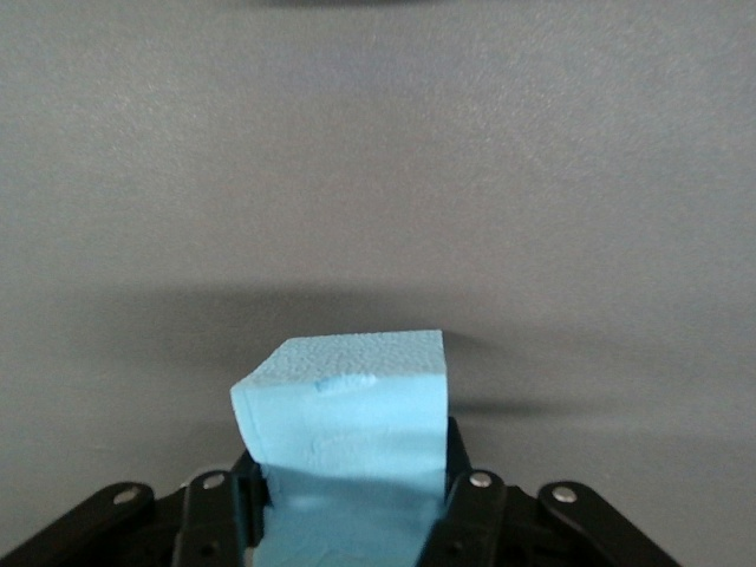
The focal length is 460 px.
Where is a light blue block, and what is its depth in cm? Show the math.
Location: (343, 412)
Edge pixels: (253, 456), (446, 447)
Apparent size = √((446 - 253)² + (456 - 447)²) = 193 px
Actual size ≈ 5.3 cm
Distance = focal length × actual size / apparent size = 460 × 5.3 / 193 = 12.6 cm
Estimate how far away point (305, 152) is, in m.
0.166
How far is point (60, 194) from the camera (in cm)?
17.7
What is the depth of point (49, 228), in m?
0.180
